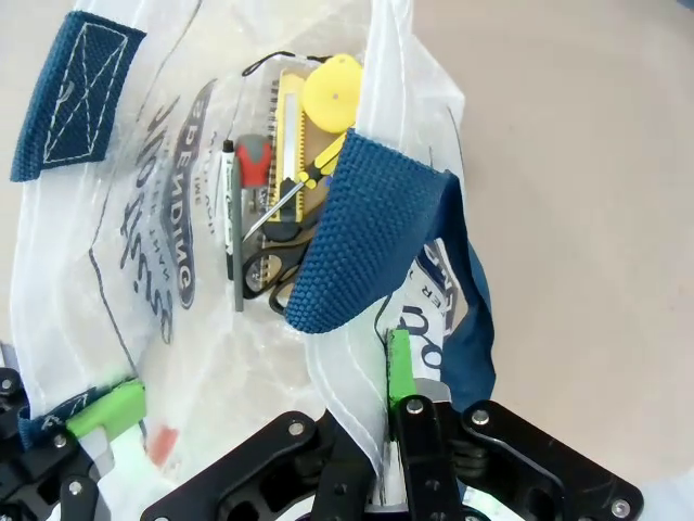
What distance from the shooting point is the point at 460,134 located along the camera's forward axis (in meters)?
0.326

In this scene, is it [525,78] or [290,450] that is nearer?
[290,450]

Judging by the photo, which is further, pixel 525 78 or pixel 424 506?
pixel 525 78

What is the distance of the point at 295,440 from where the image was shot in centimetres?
9.3

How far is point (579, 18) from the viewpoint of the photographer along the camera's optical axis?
274 mm

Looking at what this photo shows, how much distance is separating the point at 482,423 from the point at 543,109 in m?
0.317

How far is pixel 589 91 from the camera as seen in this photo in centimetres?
29.1

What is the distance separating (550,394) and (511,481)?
13.13 inches

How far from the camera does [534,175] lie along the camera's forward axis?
32.1cm

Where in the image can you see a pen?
(230,217)

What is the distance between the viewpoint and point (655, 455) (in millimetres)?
346

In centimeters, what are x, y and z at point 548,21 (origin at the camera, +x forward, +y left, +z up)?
(28.2, -19.5, 23.6)

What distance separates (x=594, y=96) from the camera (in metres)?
0.291

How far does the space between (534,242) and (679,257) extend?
0.177m

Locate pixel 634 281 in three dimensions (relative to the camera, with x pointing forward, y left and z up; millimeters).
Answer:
(318, -292, -9)

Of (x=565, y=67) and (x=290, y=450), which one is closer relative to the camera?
(x=290, y=450)

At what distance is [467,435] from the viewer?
9.4cm

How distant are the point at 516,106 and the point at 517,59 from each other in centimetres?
4.7
